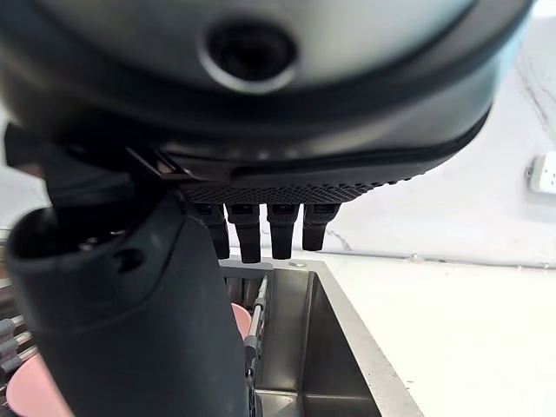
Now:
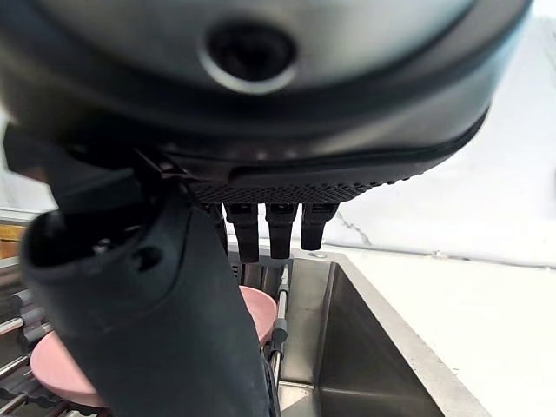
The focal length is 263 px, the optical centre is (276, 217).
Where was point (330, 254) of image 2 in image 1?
[309, 263]
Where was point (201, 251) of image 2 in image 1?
on the gripper
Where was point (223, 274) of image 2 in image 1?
on the gripper
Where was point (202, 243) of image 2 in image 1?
on the gripper
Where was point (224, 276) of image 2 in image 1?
on the gripper
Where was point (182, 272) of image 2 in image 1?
on the gripper
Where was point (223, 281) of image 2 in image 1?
on the gripper
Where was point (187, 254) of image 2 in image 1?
on the gripper
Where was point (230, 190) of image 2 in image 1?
on the gripper
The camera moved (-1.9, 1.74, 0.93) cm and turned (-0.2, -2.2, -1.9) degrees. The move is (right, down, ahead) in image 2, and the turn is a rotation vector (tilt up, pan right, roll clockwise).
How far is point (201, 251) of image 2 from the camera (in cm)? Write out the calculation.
Match in image 1: it moves with the camera, so can't triangulate
Depth ≈ 6.7 cm
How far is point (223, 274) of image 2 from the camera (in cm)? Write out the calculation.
Match in image 1: it moves with the camera, so can't triangulate
Depth ≈ 7.4 cm
